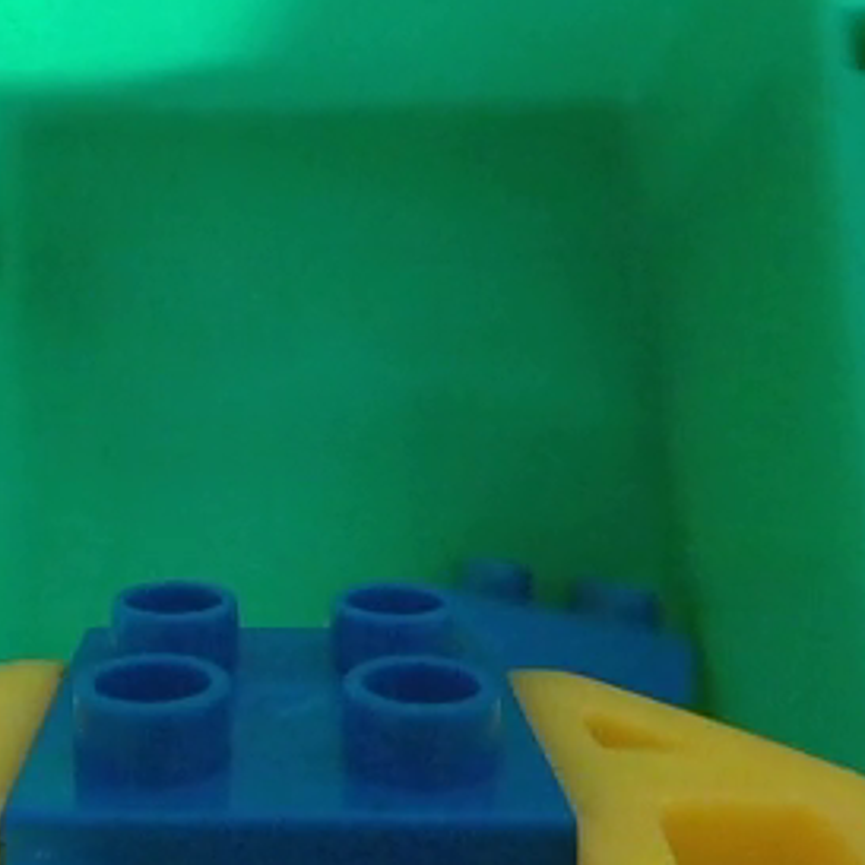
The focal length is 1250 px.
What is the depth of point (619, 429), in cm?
18.4
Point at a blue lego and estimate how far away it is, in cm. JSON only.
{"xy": [293, 806], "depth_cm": 6.5}
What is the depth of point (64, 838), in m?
0.06
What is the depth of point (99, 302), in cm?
19.5
